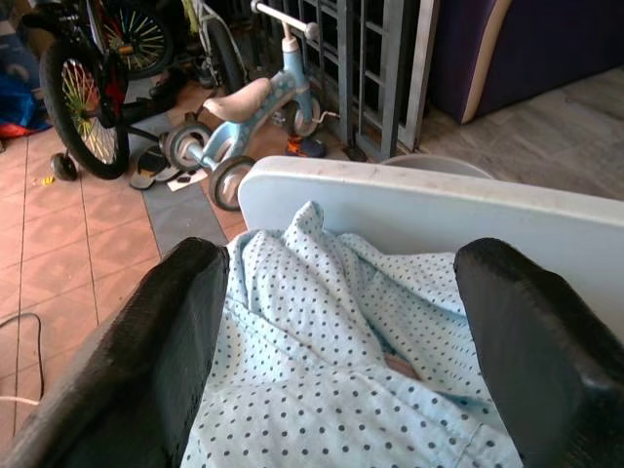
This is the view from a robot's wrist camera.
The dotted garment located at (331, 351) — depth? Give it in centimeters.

20.3

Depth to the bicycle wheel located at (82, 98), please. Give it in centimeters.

120.3

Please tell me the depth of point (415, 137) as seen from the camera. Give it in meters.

1.176

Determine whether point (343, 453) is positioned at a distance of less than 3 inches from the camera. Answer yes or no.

no

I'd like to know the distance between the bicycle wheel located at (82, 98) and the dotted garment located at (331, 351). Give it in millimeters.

1322

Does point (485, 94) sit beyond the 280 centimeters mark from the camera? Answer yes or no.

no

